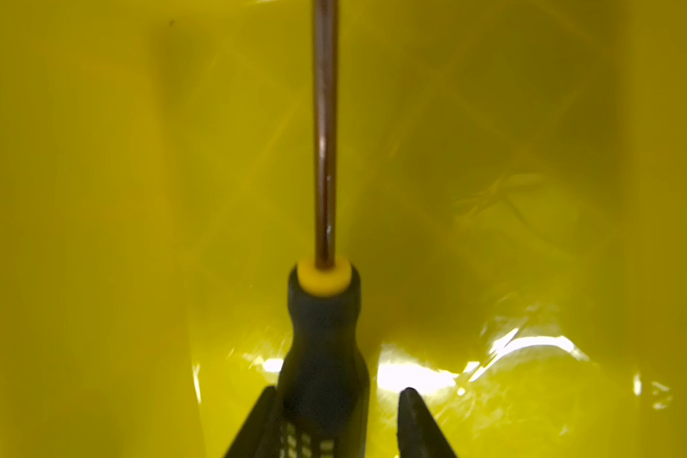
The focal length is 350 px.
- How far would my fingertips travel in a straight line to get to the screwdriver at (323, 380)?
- 1.7 cm
